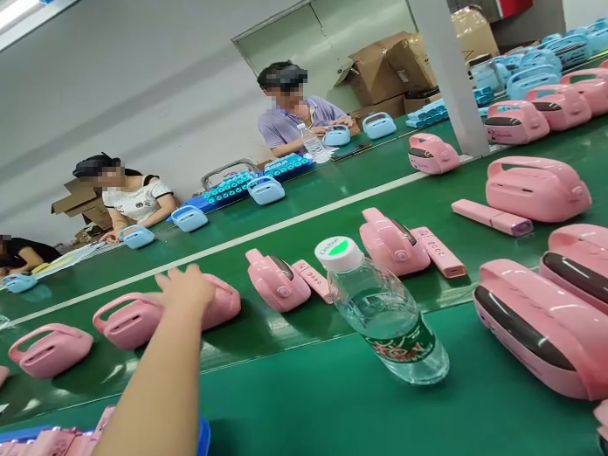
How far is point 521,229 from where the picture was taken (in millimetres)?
448

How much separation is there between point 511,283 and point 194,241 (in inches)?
41.21

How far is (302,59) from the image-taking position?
2615 mm

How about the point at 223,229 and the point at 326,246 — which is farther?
the point at 223,229

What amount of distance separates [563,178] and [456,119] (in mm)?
322

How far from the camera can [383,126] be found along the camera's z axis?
1.093m

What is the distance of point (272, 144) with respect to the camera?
54.79 inches

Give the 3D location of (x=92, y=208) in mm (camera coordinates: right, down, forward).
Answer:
(-2850, -325, 3345)

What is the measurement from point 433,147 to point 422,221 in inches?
9.35

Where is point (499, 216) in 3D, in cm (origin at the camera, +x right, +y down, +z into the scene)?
(29.6, -2.7, 46.6)

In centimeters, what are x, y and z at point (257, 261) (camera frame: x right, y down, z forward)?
(-7.7, 6.8, 44.5)

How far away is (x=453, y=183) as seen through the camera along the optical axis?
643 millimetres

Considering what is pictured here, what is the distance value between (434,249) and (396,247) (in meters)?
0.078

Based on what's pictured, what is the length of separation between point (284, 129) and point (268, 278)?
122.7 centimetres

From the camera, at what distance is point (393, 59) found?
2.267 meters

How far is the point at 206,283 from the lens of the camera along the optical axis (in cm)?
40.2

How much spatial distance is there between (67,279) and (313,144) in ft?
6.227

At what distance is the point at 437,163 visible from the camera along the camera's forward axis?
64.1 centimetres

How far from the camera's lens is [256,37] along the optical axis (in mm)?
2313
